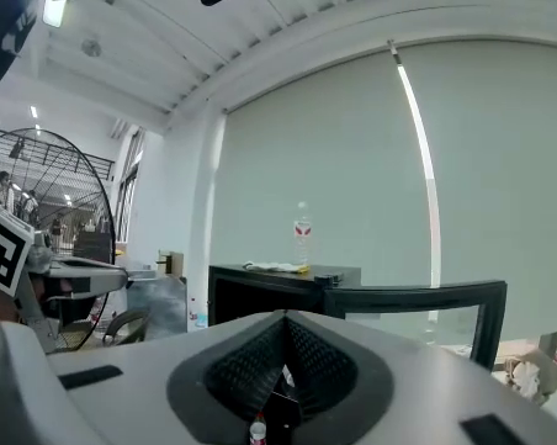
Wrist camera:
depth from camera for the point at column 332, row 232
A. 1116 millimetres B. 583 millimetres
A.
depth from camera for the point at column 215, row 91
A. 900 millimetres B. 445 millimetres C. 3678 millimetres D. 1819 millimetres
D.
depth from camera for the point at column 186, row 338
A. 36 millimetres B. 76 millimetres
B.
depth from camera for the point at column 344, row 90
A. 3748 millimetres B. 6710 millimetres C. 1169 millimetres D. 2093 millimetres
C.
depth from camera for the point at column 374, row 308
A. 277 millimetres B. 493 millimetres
A.
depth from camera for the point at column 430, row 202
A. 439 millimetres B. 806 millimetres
B.
